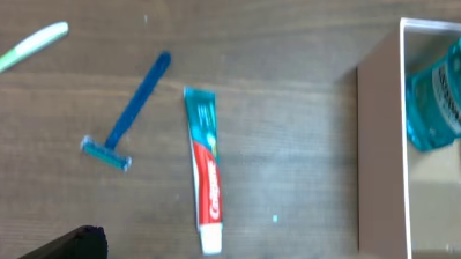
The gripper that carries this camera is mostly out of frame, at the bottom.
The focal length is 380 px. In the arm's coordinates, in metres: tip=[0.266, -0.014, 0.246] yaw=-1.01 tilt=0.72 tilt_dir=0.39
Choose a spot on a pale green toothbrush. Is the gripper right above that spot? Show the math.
Pale green toothbrush: pixel (54, 31)
Where the gripper would land: (239, 222)
Error right in the picture ≈ -0.181 m
Error up in the picture ≈ 0.172 m
Picture right, in the arm's axes = (cos(yaw), sin(yaw)) = (cos(-1.01), sin(-1.01)) = (0.532, -0.847)
Picture up, in the arm's axes = (-sin(yaw), cos(yaw)) = (0.847, 0.532)
Move = error right × picture right + error up × picture up = -0.181 × (0.532, -0.847) + 0.172 × (0.847, 0.532) = (0.049, 0.245) m
New position = tip + move = (0.266, -0.014) + (0.049, 0.245) = (0.315, 0.231) m
Length of the move = √(0.049² + 0.245²) = 0.250 m
Lined up (within 0.02 m)? 0.250 ≥ 0.02, so no
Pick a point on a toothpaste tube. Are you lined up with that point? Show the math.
Toothpaste tube: pixel (198, 97)
Where the gripper would land: (239, 222)
Error right in the picture ≈ -0.043 m
Error up in the picture ≈ 0.111 m
Picture right, in the arm's axes = (cos(yaw), sin(yaw)) = (cos(-1.01), sin(-1.01)) = (0.532, -0.847)
Picture up, in the arm's axes = (-sin(yaw), cos(yaw)) = (0.847, 0.532)
Move = error right × picture right + error up × picture up = -0.043 × (0.532, -0.847) + 0.111 × (0.847, 0.532) = (0.071, 0.095) m
New position = tip + move = (0.266, -0.014) + (0.071, 0.095) = (0.337, 0.081) m
Length of the move = √(0.071² + 0.095²) = 0.119 m
Lined up (within 0.02 m)? 0.119 ≥ 0.02, so no
